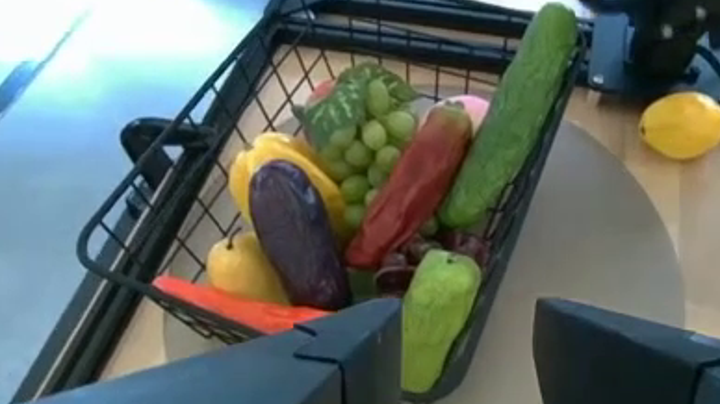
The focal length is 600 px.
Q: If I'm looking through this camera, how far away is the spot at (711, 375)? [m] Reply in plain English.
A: The distance between the lens and the spot at (711, 375) is 0.056 m.
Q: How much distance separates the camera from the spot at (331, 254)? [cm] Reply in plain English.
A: The spot at (331, 254) appears at a camera distance of 36.1 cm.
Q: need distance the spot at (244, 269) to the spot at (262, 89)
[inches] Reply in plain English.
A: The actual distance between the spot at (244, 269) and the spot at (262, 89) is close to 10.3 in.
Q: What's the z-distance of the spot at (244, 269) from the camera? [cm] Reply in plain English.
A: Along the camera's viewing axis, the spot at (244, 269) is 36.7 cm out.
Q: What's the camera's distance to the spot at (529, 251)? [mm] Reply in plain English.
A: The z-distance from the camera to the spot at (529, 251) is 452 mm.
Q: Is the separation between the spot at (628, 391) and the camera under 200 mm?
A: Yes
